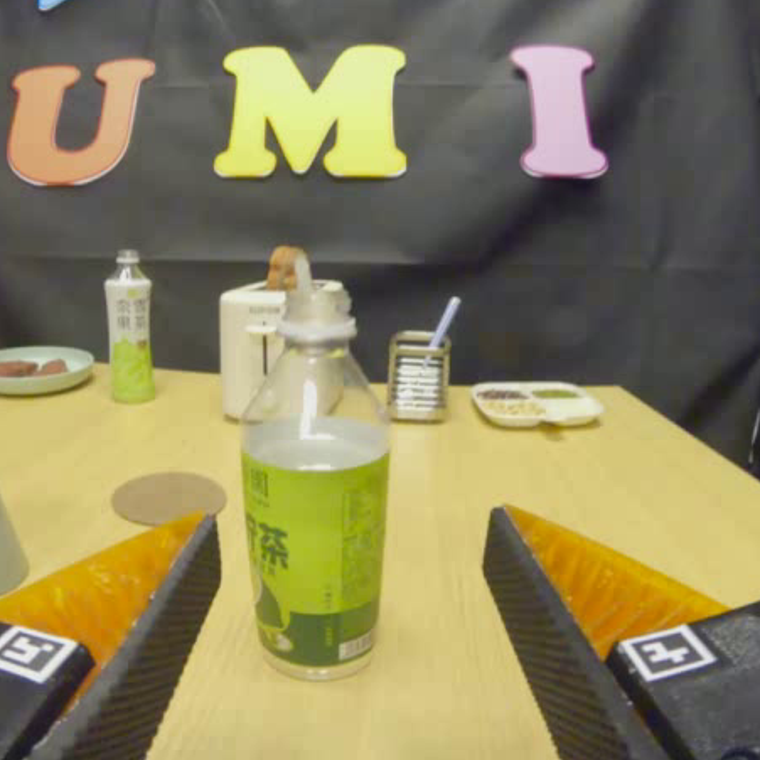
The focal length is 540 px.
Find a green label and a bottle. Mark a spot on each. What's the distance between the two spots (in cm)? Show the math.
Green label: at (317, 508), depth ~ 18.3 cm
Bottle: at (310, 423), depth ~ 18.9 cm
Difference in the image plane ~ 3.6 cm
Depth difference = 18.9 - 18.3 = 0.6 cm
Total distance = sqrt(difference in the image plane**2 + depth difference**2) = sqrt(3.6**2 + 0.6**2) = 3.6 cm
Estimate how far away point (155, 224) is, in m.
0.91
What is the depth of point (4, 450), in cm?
45.0
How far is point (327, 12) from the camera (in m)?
0.89
